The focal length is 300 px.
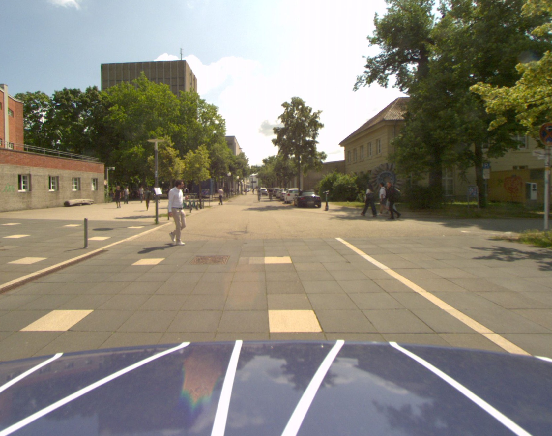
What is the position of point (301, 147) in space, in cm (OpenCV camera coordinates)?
(196, -601, 2538)

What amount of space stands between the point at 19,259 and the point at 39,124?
39533 mm

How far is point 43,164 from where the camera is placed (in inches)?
793

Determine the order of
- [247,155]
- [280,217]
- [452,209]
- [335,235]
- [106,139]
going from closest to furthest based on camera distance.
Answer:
[335,235]
[280,217]
[452,209]
[106,139]
[247,155]

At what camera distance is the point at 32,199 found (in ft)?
63.5

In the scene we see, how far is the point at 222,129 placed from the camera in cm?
4613

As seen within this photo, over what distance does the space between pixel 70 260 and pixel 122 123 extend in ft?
127

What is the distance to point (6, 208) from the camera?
17159 millimetres

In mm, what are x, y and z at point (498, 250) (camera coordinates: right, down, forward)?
(5332, 752, 8160)

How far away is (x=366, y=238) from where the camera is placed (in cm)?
1011

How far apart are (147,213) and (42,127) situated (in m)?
28.6

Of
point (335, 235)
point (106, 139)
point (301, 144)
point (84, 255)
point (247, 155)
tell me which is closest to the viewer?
point (84, 255)

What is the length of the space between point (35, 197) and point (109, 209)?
497cm

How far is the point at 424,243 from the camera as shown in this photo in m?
9.29

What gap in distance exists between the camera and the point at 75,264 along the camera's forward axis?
6.62m

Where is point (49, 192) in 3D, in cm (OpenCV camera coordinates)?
(-1749, -191, 2103)

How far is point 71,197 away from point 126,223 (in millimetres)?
14166

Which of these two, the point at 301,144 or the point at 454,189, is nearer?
the point at 301,144

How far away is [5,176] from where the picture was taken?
55.4 ft

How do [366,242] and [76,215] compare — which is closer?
[366,242]

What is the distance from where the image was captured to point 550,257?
7.31m

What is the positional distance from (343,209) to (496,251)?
46.4 ft

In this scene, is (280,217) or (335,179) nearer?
(280,217)
